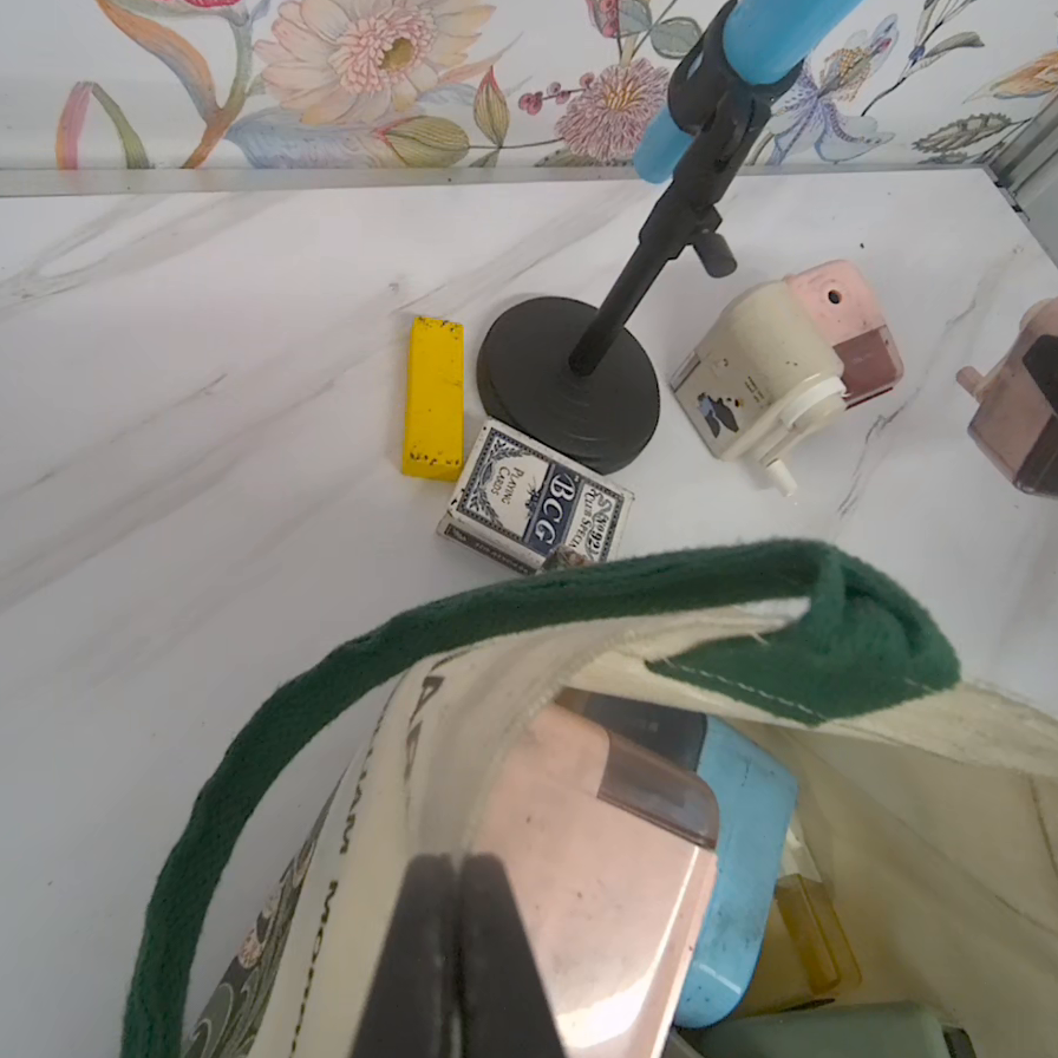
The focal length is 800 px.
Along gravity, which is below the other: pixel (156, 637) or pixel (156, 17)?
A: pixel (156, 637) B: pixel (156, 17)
A
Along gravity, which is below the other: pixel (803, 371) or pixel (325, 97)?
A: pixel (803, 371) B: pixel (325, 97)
B
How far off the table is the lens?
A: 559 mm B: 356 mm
B
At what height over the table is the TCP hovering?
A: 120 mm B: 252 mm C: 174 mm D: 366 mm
B
